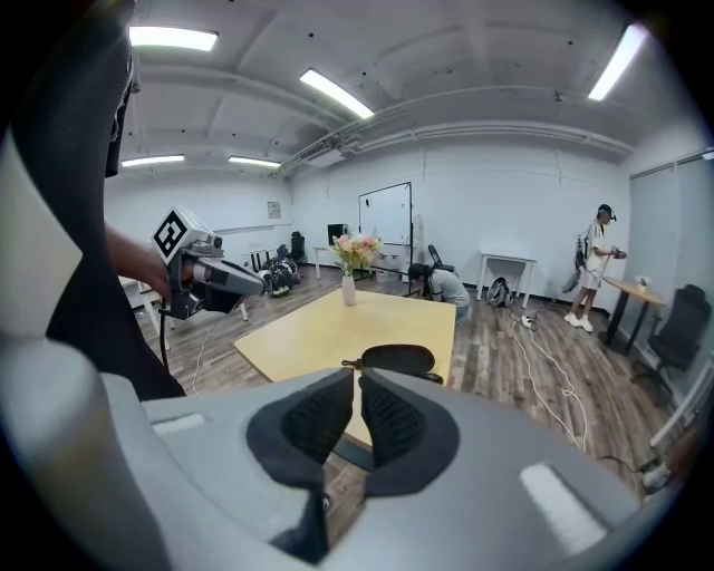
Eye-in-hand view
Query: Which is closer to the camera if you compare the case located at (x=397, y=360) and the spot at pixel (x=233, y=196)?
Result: the case located at (x=397, y=360)
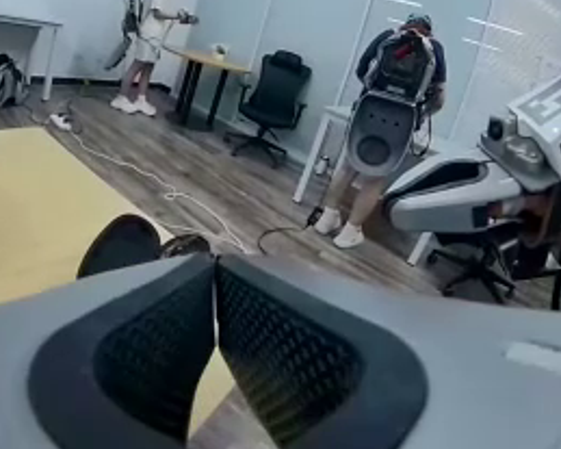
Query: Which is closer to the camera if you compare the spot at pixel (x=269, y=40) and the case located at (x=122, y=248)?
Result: the case located at (x=122, y=248)
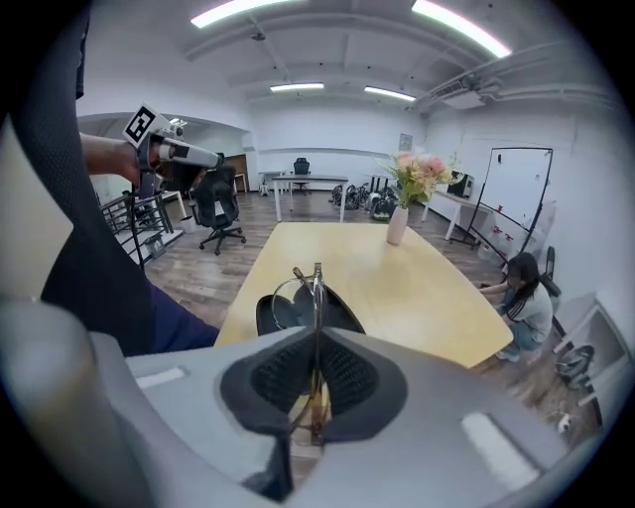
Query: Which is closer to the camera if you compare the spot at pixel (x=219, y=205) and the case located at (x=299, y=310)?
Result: the case located at (x=299, y=310)
